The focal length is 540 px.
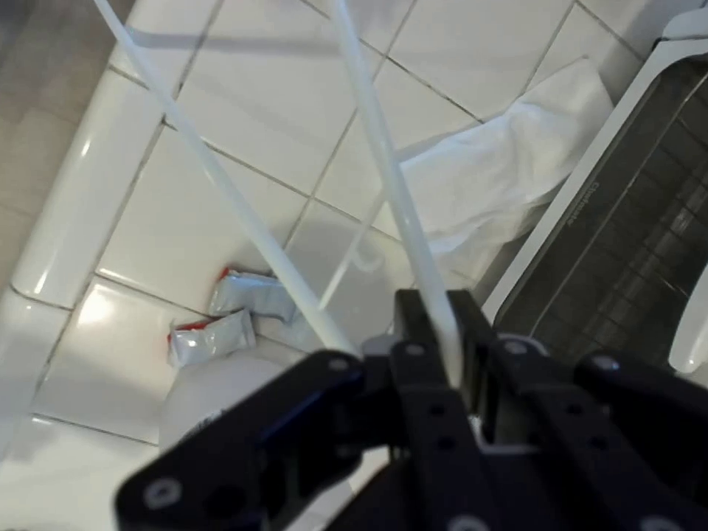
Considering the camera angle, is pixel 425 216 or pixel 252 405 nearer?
pixel 252 405

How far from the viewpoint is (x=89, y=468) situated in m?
0.402

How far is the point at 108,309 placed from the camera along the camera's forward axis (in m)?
0.370

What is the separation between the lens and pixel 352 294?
42.8 centimetres

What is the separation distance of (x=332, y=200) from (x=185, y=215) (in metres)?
0.105

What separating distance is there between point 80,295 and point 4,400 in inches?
3.59

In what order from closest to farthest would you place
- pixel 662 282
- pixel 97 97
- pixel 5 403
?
pixel 97 97 → pixel 5 403 → pixel 662 282

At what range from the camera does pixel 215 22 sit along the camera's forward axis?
1.105ft

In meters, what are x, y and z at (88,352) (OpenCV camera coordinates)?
(-0.186, 0.061, 0.375)

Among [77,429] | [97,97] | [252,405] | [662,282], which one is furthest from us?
[662,282]

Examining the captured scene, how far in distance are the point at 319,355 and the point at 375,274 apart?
1.008 feet

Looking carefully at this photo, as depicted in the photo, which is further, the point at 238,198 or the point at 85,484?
the point at 85,484

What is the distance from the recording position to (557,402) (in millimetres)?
101

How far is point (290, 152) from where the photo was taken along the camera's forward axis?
0.377m

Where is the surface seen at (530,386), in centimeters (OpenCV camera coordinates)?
(3.5, 2.4, 10.8)

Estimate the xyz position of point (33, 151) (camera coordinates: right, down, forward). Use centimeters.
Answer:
(-69.4, -24.7, 115.4)

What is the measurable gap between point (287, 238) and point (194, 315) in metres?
0.088

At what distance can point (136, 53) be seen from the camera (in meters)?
0.325

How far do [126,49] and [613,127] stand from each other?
1.144 feet

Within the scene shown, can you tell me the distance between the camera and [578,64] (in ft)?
1.403

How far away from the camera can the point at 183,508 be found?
0.081 metres

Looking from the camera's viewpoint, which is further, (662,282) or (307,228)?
(662,282)

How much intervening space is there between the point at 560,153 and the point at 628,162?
53mm
